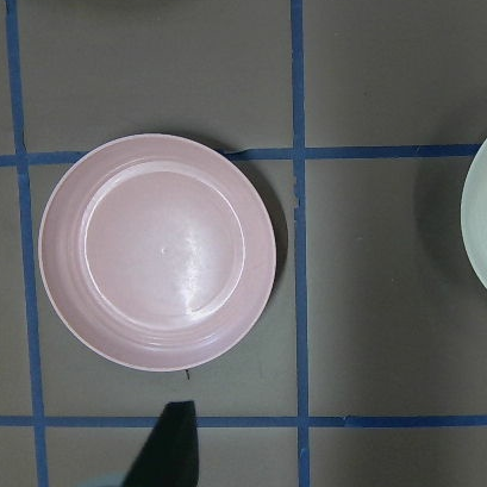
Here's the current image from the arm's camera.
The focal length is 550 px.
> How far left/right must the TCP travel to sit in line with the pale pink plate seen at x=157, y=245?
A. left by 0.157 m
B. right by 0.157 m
A
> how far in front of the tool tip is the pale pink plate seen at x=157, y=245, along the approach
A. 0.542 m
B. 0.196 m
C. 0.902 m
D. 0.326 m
D
